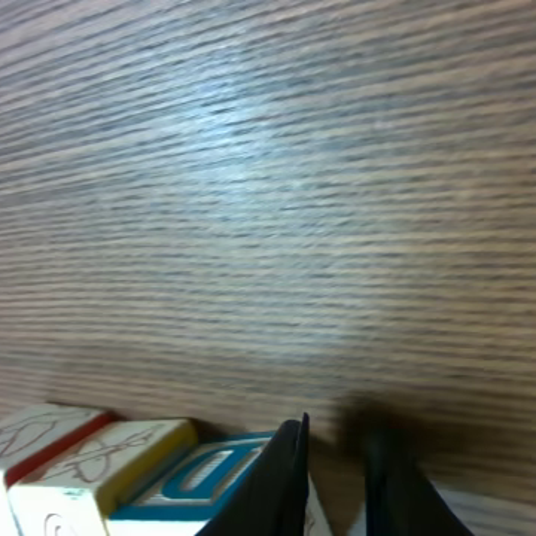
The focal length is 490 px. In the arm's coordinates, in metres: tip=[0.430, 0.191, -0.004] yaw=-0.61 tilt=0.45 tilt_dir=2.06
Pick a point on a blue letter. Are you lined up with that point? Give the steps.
Blue letter: pixel (204, 480)
Spot straight below the gripper: (349, 425)
Error right in the image ≈ -0.026 m
Error up in the image ≈ -0.011 m
Image right, in the arm's axes = (cos(yaw), sin(yaw)) = (cos(-0.61), sin(-0.61)) = (0.820, -0.573)
Image up, in the arm's axes = (-sin(yaw), cos(yaw)) = (0.573, 0.820)
Move = error right · image right + error up · image up = -0.026 · (0.820, -0.573) + (-0.011) · (0.573, 0.820) = (-0.028, 0.006) m
Target = tip + move = (0.430, 0.191) + (-0.028, 0.006) = (0.402, 0.197) m
Length of the move = √((-0.028)² + 0.006²) = 0.029 m
Lined up (within 0.02 m)? 0.029 ≥ 0.02, so no
